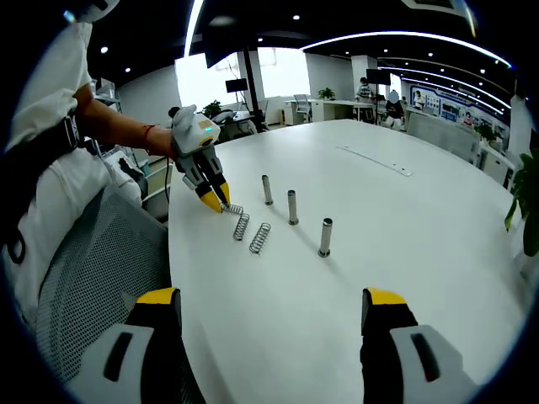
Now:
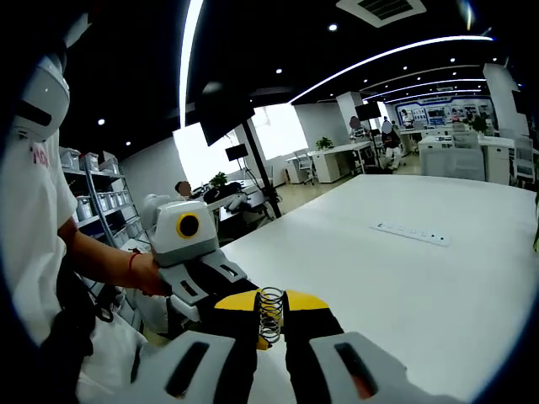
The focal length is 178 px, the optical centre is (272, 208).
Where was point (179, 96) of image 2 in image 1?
[188, 26]
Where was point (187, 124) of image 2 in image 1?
[191, 53]
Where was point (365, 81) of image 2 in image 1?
[386, 51]
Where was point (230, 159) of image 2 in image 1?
[228, 91]
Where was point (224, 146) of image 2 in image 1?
[225, 78]
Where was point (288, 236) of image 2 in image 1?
[263, 143]
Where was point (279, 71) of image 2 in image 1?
[296, 17]
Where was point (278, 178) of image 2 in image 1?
[273, 117]
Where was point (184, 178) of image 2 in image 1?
[179, 104]
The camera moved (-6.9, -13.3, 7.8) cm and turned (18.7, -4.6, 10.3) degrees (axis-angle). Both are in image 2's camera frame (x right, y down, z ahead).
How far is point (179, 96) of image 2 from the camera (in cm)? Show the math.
In image 1: (188, 26)
Lens distortion: too large to triangulate
Depth ≈ 217.0 cm
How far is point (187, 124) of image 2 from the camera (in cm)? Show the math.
In image 1: (191, 53)
Lens distortion: too large to triangulate
Depth ≈ 386.9 cm
